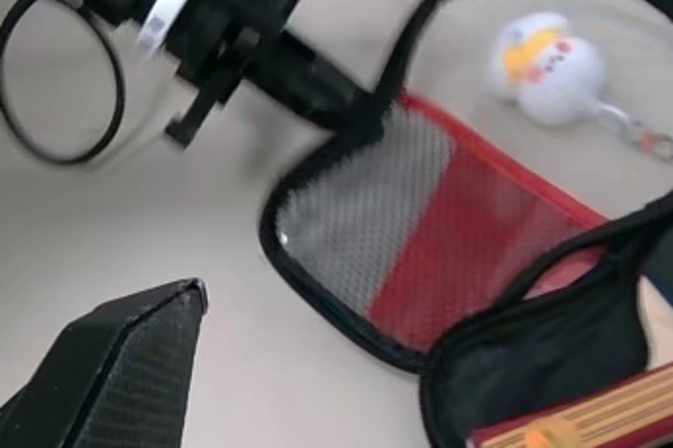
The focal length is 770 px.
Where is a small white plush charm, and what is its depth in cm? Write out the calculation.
Position in the image: (545, 70)
Opposite edges: (501, 36), (600, 104)
Apparent size = √((600 - 501)² + (104 - 36)²) = 120 px
True size ≈ 6.3 cm
Depth = focal length · true size / apparent size = 770 · 6.3 / 120 = 40.4 cm
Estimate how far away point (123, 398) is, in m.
0.075
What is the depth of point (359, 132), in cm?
37.6
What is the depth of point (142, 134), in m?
0.396
